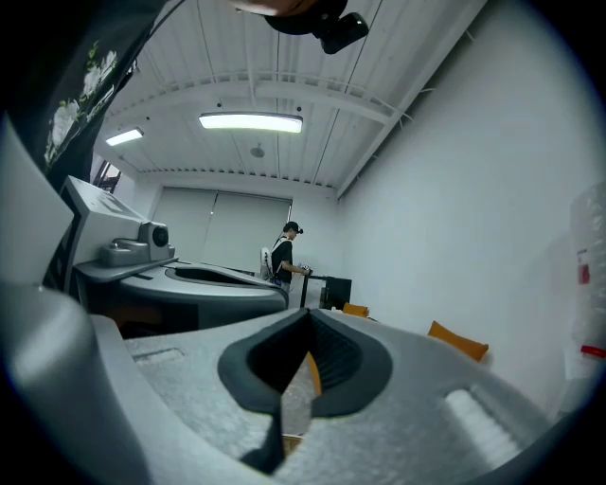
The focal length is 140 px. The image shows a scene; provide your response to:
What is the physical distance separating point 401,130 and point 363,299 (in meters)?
2.189

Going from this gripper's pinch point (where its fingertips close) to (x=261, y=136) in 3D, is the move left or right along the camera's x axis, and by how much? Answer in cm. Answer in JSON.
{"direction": "left", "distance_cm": 65.4}

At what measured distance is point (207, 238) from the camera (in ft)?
9.613

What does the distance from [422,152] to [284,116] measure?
4.699 feet

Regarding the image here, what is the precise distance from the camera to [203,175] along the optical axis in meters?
2.873

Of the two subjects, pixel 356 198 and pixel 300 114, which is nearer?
pixel 300 114

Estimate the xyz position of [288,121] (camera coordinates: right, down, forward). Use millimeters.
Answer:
(-165, -1297, 1269)

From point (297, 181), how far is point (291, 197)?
400 millimetres

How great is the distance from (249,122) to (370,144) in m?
1.551

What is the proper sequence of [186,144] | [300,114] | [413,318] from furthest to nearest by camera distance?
[186,144]
[300,114]
[413,318]

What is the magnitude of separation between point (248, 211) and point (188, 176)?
1884 millimetres

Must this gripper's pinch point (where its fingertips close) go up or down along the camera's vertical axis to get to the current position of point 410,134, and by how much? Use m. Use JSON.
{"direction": "up", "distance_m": 1.205}

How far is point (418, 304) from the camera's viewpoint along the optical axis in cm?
92.8

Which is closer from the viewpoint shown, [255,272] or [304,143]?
[304,143]

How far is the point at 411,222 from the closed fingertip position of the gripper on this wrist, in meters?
1.479

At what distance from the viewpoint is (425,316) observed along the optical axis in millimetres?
820

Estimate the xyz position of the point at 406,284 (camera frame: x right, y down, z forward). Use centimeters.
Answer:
(93.1, 38.5, 110.4)

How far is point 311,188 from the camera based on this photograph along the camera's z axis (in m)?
3.108

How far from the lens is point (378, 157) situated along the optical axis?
5.841ft

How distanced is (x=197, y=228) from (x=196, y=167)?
1.479 m

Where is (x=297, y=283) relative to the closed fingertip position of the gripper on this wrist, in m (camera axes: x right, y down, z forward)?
(-0.112, 0.787, 2.709)

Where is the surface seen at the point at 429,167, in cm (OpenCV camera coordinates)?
(109.6, -65.4, 92.2)

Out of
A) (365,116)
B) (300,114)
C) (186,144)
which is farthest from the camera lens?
(186,144)

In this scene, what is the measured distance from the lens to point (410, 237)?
1152mm

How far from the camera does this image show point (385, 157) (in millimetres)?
1598

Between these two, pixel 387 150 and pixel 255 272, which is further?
pixel 255 272

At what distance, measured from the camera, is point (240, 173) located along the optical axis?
2.976 meters
